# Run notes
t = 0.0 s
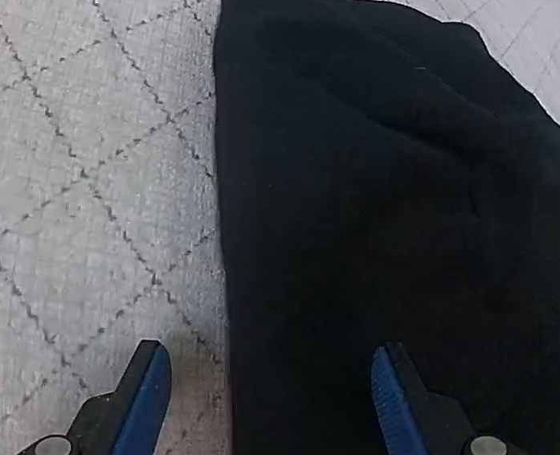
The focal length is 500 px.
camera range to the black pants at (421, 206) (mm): 168
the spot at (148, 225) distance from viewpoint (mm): 137
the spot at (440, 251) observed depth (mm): 167
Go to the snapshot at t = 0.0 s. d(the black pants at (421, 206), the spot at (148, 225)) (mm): 92
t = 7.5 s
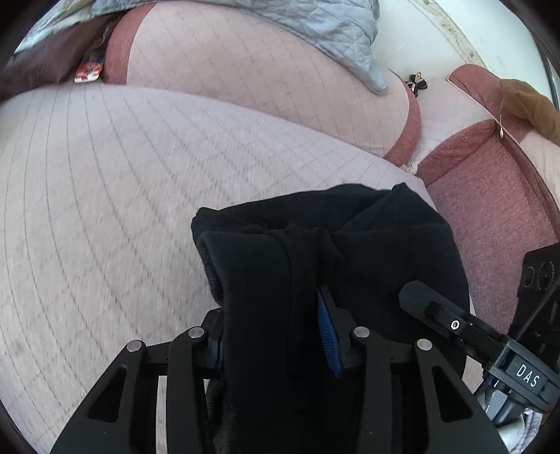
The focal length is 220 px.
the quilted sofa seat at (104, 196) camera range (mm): 153
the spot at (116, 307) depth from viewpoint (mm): 118
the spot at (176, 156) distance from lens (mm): 213
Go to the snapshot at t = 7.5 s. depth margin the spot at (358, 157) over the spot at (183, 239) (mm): 236
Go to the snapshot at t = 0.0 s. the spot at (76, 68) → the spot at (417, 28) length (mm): 149
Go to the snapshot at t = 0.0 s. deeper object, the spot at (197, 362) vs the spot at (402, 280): spot at (402, 280)
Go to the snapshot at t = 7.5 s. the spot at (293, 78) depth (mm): 334
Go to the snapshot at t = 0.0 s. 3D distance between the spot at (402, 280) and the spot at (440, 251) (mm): 21
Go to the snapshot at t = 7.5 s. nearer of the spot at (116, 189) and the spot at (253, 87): spot at (116, 189)
